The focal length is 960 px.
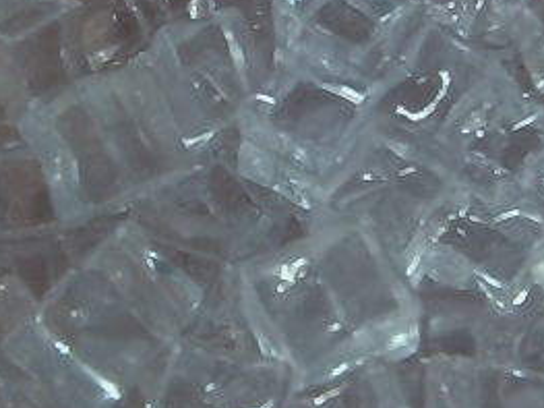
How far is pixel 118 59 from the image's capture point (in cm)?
22.0

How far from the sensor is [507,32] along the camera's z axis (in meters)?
0.213

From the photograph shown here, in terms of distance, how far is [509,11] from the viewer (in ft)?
0.703

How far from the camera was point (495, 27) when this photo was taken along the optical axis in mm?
214

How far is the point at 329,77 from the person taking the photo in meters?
0.209
